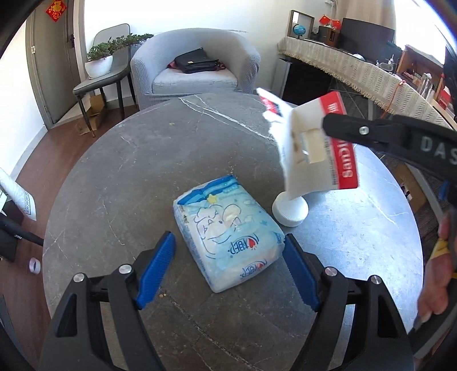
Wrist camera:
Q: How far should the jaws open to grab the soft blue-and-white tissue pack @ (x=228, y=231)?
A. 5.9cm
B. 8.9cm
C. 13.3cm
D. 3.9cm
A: A
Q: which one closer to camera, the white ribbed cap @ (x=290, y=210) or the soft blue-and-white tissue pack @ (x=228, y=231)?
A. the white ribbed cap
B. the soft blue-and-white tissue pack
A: B
